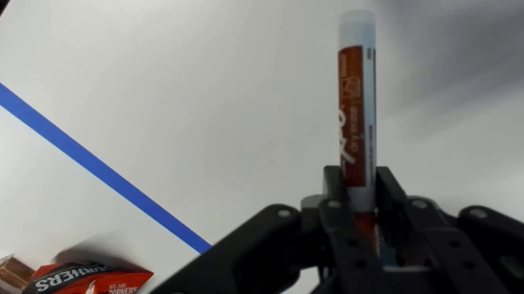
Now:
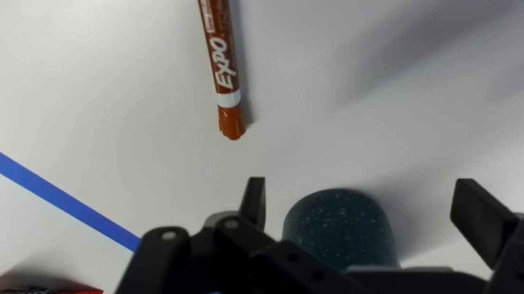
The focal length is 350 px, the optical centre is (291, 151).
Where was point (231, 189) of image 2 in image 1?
[286, 198]
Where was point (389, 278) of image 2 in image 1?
on the gripper
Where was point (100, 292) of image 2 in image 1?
[151, 274]
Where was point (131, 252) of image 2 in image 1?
[185, 243]
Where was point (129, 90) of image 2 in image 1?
[205, 103]
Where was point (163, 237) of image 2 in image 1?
on the gripper
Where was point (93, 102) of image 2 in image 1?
[171, 110]
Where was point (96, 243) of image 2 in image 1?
[154, 232]
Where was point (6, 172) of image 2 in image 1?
[85, 163]
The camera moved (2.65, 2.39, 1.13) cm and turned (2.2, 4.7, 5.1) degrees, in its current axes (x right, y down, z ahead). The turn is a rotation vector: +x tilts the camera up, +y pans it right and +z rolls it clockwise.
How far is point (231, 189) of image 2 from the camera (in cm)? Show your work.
Same point in image 1: (286, 198)
Lens distortion: small
Corrected for the turn = (286, 198) rotated by (-2.2, -4.7, -5.1) degrees = (262, 214)
Shift in x = 262 − 231 = 31 px
Pixels from centre = 262 − 291 = -29 px
Depth = (focal length × move right − pixels from centre × move ahead) ÷ shift = (350 × 2.65 − (-29) × 1.13) ÷ 31 = (927.5 − (-32.77)) ÷ 31 = 960.27 ÷ 31 = 31.0 cm
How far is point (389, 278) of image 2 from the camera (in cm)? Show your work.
Same point in image 1: it moves with the camera, so can't triangulate
Estimated depth ≈ 9.3 cm
